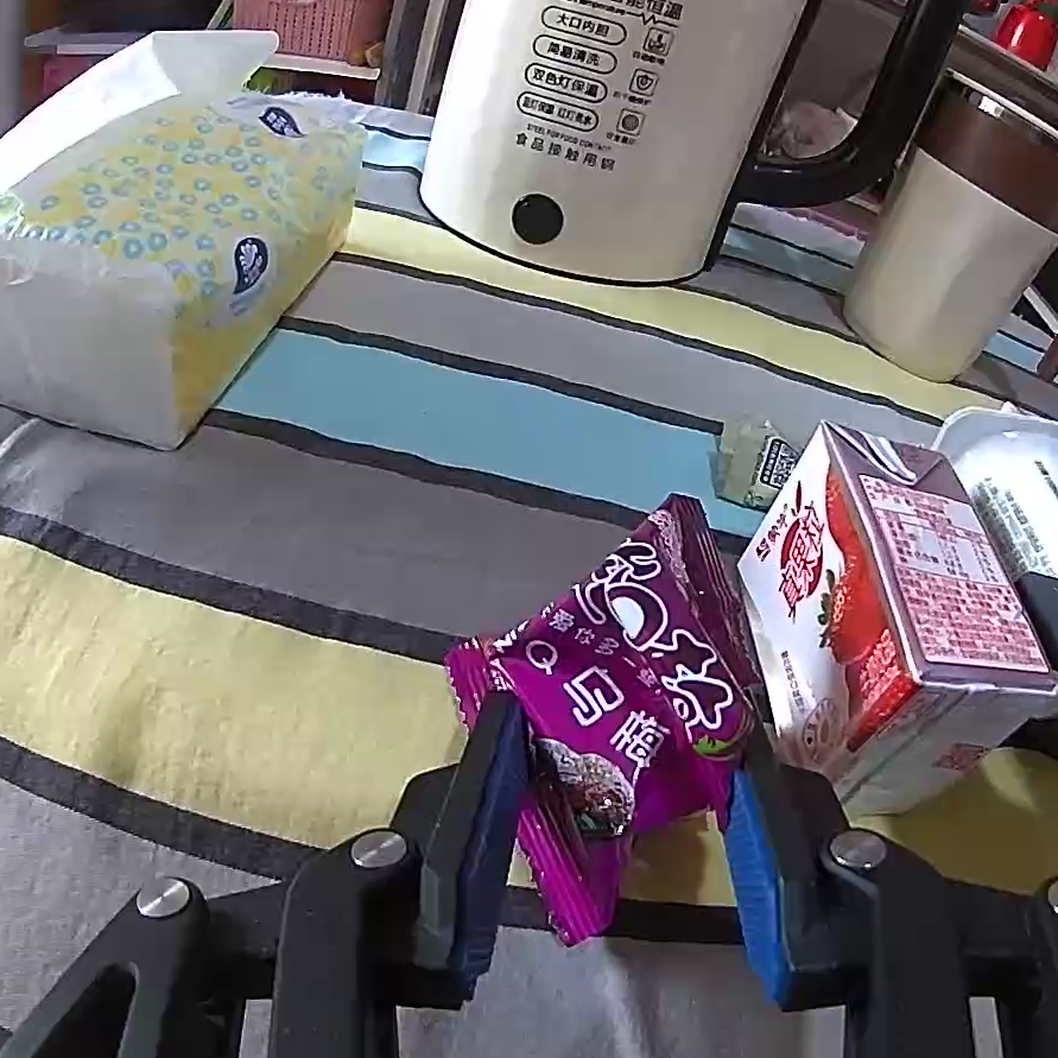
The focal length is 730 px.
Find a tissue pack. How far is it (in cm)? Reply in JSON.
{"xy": [145, 248], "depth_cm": 13.2}
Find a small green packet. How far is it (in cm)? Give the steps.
Location: (756, 456)
Endpoints: (728, 501), (770, 423)
Span in the image = √((770 − 728)² + (501 − 423)²) = 89 px
Real span ≈ 2.6 cm
Depth = focal length × real span / span in the image = 730 × 2.6 / 89 = 21.3 cm
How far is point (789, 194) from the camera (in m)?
0.30
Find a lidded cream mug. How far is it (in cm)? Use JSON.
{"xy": [964, 248], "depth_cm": 27.6}
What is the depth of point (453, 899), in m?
0.07
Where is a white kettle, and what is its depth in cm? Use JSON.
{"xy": [632, 46], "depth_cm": 22.1}
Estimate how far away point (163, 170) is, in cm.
14.6
